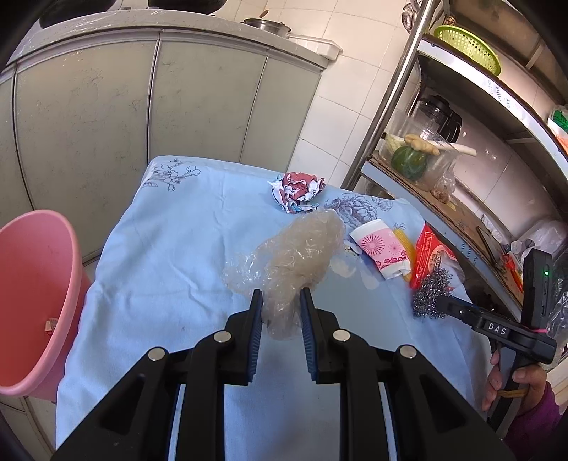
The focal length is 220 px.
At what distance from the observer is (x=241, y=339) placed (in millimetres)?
78

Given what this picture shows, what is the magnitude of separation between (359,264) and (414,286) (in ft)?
0.292

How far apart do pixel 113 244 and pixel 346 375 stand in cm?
21.5

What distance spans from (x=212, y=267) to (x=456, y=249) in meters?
0.578

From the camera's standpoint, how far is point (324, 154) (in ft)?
3.367

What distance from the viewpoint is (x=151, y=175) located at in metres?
0.238

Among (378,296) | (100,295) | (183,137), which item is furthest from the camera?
(183,137)

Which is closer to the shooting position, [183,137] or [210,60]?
[210,60]

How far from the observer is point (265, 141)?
90.2 cm

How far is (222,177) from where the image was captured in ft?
0.940

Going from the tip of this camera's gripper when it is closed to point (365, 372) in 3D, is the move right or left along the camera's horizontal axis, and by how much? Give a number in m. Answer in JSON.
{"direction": "right", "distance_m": 0.026}

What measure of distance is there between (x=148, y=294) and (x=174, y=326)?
0.036 meters

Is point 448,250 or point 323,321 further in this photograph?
point 448,250

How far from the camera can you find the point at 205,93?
1.737 feet

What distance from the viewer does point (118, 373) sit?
0.099 meters

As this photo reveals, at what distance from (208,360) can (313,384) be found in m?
0.120

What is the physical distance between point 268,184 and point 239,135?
0.581 meters

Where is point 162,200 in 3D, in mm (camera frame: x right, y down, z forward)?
(-140, -47, 224)

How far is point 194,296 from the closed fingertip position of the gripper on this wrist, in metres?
0.084

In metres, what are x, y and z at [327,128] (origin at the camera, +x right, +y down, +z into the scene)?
(0.220, -0.547, 0.949)

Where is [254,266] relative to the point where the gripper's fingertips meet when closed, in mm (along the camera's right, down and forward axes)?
(-19, -17, 17)

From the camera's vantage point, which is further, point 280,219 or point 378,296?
point 280,219

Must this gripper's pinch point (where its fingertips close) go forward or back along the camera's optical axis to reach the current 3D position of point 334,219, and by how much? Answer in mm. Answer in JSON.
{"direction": "forward", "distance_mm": 38}

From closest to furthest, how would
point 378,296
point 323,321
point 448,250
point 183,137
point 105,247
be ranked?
point 323,321 → point 105,247 → point 378,296 → point 448,250 → point 183,137

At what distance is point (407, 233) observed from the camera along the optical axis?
35.4 cm

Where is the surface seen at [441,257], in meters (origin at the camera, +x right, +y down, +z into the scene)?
(0.216, 0.024, 0.241)

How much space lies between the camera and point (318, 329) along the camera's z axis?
0.272ft
